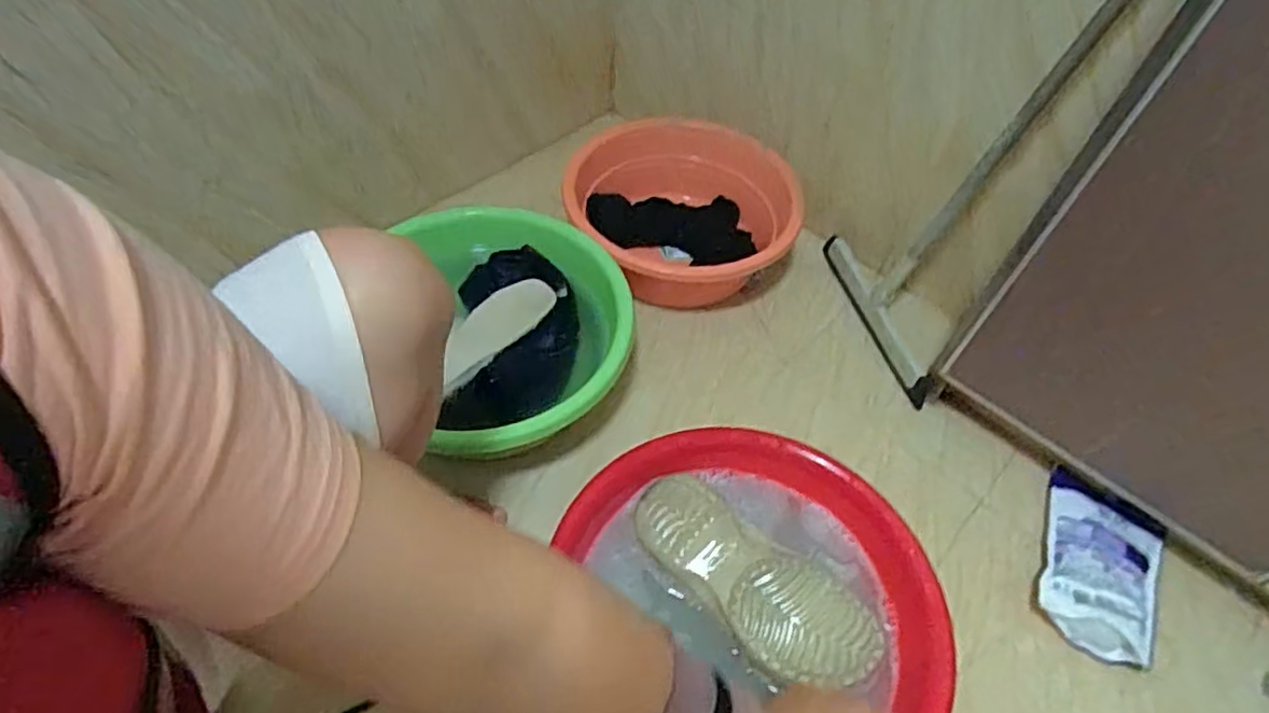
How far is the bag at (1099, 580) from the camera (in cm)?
78.7
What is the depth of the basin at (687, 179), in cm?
107.0
